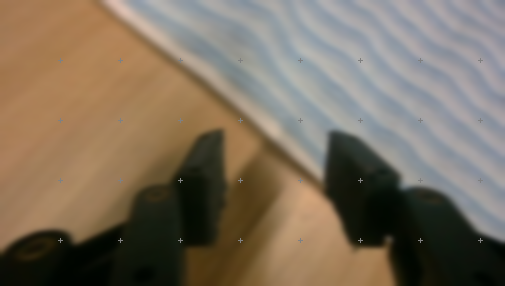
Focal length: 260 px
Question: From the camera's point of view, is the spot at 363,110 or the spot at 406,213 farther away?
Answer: The spot at 363,110.

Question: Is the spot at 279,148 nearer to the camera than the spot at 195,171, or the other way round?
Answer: The spot at 195,171.

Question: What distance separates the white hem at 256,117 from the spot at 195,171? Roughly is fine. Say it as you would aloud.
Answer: Seven centimetres.

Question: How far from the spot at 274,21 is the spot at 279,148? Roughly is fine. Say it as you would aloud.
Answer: Eight centimetres.

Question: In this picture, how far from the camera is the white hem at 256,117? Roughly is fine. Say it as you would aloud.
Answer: Fourteen centimetres.

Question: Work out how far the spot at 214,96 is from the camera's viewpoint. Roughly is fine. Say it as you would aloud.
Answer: Fourteen centimetres.

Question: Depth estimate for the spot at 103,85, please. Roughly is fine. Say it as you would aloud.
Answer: Fourteen centimetres.

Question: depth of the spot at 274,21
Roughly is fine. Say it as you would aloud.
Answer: Sixteen centimetres.

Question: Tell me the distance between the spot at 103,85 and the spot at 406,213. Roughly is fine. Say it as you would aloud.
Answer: Fifteen centimetres.

